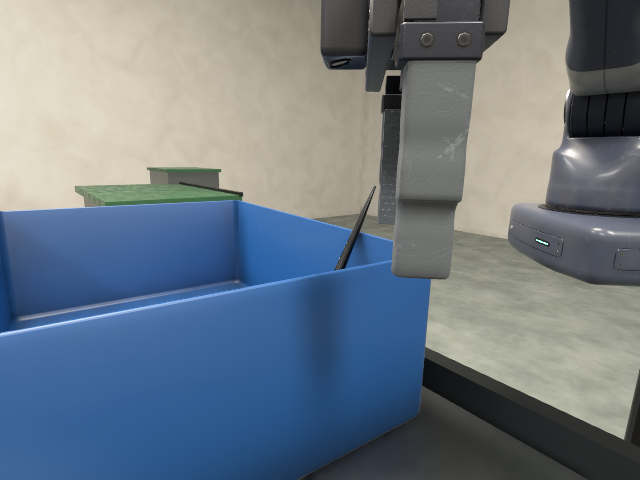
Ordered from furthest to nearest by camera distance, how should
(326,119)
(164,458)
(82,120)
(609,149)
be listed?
(326,119) > (82,120) > (609,149) > (164,458)

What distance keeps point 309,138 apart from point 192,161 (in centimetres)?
207.0

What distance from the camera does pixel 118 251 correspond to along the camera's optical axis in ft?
1.440

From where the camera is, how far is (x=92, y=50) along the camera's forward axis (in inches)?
166.13

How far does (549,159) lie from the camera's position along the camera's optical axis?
4670mm

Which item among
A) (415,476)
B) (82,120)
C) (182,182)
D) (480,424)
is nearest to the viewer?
(415,476)

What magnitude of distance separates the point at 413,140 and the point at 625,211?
0.606 m

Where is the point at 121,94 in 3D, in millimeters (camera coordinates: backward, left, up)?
(-4473, 2390, 1752)

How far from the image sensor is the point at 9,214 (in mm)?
377

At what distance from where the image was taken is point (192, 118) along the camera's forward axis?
504.3 centimetres

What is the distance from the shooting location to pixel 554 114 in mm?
4569

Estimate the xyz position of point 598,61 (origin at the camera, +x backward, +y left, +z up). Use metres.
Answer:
(-0.497, -0.373, 0.239)

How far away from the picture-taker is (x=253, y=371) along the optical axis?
0.176 metres

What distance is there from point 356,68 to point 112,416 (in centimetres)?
19.4

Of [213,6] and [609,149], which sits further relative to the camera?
[213,6]

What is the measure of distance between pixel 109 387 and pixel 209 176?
3.759 m

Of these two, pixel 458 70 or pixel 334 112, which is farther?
pixel 334 112

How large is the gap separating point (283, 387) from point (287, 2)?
6.567m

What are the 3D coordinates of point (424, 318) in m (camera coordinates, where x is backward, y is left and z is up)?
(-0.243, -0.068, -0.051)

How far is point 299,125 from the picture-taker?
6.138 m

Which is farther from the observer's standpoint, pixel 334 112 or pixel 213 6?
pixel 334 112

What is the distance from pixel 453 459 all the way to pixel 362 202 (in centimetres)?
717.9

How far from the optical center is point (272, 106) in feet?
18.919
